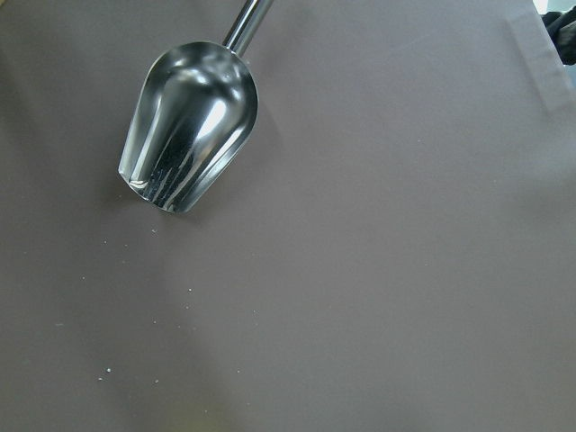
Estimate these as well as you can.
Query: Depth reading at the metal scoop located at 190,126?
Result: 35.2 centimeters
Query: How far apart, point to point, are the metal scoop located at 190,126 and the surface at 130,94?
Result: 7.4 centimeters
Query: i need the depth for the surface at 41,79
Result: 37.4 centimeters
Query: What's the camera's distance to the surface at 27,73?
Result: 37.3 centimeters
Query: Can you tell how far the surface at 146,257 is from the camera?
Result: 37.8 centimeters
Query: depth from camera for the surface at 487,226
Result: 39.1 centimeters
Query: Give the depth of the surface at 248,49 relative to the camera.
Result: 38.3 centimeters
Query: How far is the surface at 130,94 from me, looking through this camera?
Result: 37.7 centimeters
